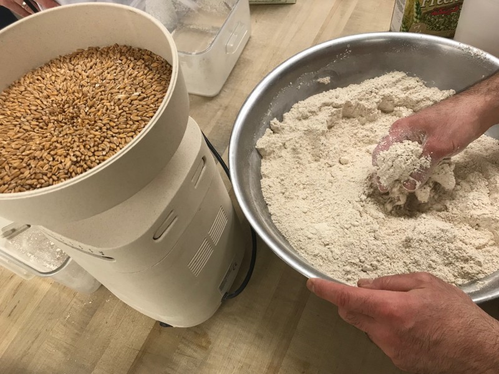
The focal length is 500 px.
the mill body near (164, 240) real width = 19.0 cm.
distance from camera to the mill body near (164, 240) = 59.3 cm.
